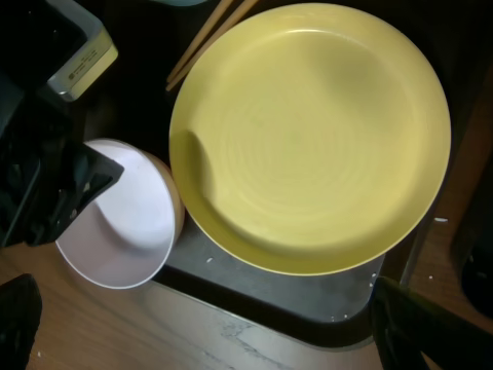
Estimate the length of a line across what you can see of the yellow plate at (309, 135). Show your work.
Physical span ≈ 18.7 cm
Edge pixels: (169, 139), (450, 139)
Span in the image = 450 - 169 = 281 px
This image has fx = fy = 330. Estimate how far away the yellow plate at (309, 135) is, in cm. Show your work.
Distance from the camera = focal length * physical span / span in the image = 330 * 18.7 / 281 = 22.0 cm
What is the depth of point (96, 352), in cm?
34.8
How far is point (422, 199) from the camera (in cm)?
21.1
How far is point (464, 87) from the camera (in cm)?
20.9
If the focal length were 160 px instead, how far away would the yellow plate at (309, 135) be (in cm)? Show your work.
Distance from the camera = focal length * physical span / span in the image = 160 * 18.7 / 281 = 10.6 cm
